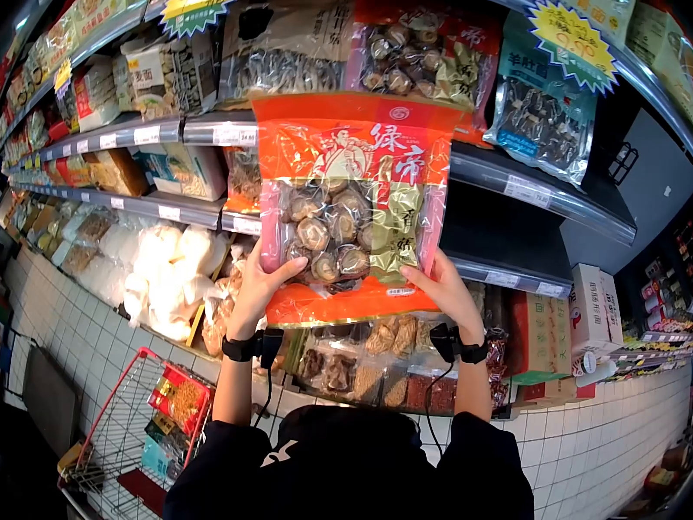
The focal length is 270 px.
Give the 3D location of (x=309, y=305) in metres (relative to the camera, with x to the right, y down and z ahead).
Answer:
(-0.052, 0.064, 0.373)

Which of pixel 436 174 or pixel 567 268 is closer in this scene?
pixel 436 174

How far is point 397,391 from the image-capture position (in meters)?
0.713

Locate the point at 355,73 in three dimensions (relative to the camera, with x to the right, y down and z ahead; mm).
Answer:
(15, -308, 362)

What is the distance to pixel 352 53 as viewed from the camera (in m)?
0.343

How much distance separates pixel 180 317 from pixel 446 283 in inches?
32.63

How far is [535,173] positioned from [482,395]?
379 mm

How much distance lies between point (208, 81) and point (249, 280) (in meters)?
0.391

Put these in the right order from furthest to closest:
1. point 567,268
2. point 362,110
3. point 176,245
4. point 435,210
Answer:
point 176,245 → point 567,268 → point 435,210 → point 362,110

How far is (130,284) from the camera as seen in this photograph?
708 mm

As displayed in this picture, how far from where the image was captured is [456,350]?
0.380 m

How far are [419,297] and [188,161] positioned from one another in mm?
592

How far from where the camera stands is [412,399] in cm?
69.5

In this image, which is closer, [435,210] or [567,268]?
[435,210]

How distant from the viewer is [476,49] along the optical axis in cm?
29.5

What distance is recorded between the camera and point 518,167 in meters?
0.346

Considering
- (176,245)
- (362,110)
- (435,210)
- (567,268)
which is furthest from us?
(176,245)

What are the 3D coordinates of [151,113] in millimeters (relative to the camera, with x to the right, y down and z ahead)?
(-407, -303, 380)

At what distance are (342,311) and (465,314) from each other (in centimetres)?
17.4

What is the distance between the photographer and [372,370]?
0.754 metres

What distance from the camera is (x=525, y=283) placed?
57.7 centimetres

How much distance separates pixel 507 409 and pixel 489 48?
36.50 inches

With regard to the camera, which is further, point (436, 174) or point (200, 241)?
point (200, 241)
